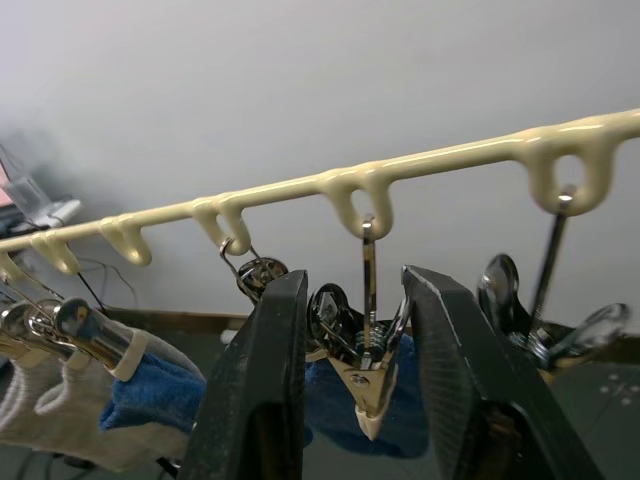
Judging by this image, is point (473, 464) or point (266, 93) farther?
point (266, 93)

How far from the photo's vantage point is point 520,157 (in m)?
0.102

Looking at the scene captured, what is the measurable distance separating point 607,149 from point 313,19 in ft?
2.181

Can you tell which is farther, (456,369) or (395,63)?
(395,63)

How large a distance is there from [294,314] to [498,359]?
0.123ft

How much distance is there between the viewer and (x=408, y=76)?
26.27 inches

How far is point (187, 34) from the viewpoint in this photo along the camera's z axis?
0.736m

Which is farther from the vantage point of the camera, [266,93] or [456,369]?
[266,93]

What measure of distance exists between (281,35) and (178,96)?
268 mm

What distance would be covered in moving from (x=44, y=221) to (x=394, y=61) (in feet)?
2.829

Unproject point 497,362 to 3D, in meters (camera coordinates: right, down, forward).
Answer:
(0.030, 0.021, 0.066)

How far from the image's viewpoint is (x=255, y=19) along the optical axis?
685mm

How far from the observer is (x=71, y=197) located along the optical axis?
3.456ft

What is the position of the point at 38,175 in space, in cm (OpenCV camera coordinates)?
(-78.5, -17.1, 107.5)

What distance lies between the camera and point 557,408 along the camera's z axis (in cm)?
6.1

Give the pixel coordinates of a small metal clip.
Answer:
[367, 385]

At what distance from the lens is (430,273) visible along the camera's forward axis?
3.84 inches

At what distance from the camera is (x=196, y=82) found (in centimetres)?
78.7
